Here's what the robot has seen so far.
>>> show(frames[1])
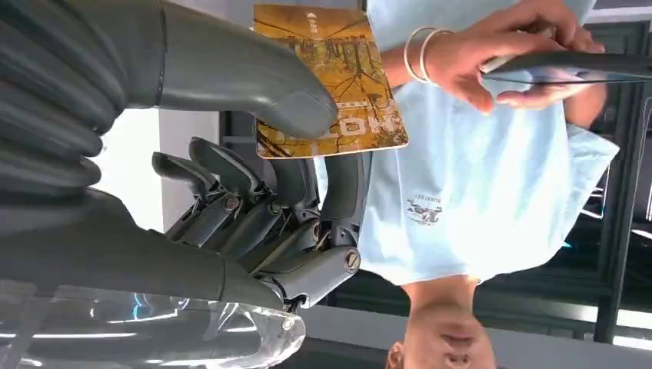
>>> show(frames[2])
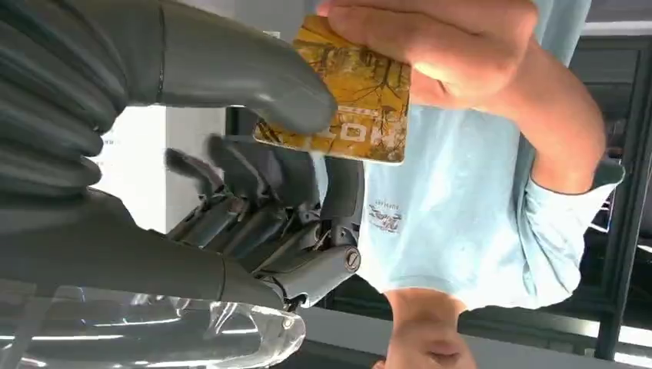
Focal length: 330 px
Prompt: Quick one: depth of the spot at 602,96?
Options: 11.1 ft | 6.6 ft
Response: 11.1 ft

